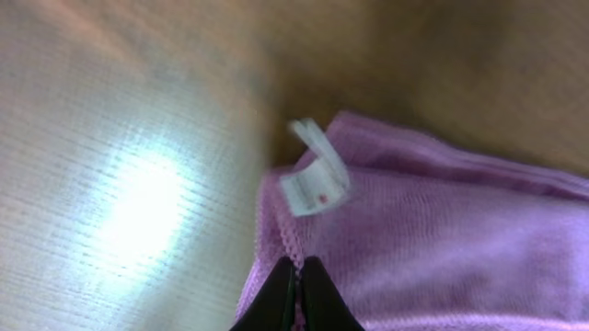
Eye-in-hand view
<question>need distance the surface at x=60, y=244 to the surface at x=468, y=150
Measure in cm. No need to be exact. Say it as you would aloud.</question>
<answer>nineteen centimetres</answer>
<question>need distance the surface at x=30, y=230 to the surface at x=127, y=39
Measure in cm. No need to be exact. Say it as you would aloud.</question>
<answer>nine centimetres</answer>
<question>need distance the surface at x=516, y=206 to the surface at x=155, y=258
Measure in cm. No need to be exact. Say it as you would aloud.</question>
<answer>eighteen centimetres</answer>
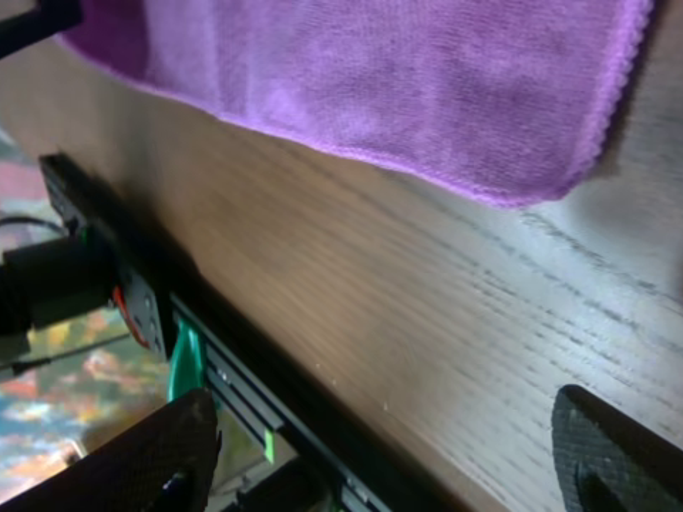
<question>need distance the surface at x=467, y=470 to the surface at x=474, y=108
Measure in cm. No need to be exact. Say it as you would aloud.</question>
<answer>thirteen centimetres</answer>
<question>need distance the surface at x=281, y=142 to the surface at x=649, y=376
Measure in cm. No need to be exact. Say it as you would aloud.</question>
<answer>sixteen centimetres</answer>
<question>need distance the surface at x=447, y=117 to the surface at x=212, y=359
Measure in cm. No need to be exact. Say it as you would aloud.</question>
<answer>twenty-two centimetres</answer>
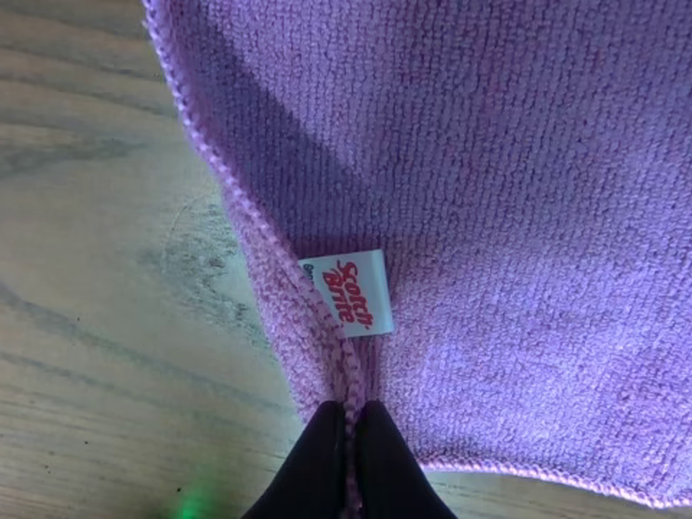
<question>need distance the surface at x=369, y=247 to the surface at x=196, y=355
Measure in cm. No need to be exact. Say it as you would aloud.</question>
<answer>seven centimetres</answer>
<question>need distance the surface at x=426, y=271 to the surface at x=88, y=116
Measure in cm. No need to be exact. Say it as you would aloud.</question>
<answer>nine centimetres</answer>
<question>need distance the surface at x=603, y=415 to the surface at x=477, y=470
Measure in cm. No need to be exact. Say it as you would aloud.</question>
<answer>four centimetres</answer>
